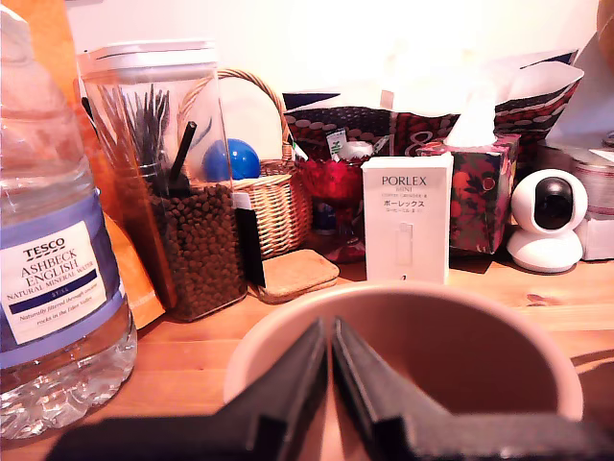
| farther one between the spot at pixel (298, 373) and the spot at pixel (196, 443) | the spot at pixel (298, 373) |
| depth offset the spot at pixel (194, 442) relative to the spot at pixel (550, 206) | -0.346 meters |
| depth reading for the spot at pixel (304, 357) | 0.103 meters |
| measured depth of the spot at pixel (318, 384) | 0.103 meters |
